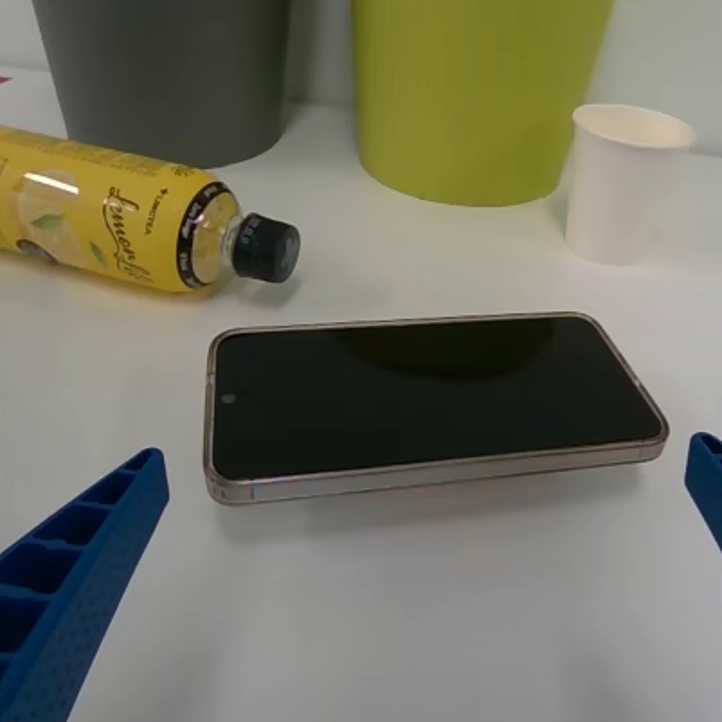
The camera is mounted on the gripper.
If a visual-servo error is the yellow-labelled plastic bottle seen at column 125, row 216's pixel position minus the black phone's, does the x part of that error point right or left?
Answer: left
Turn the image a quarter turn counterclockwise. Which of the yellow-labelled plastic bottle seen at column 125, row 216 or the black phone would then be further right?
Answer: the black phone
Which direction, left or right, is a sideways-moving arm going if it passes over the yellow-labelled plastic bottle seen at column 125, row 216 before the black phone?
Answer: right
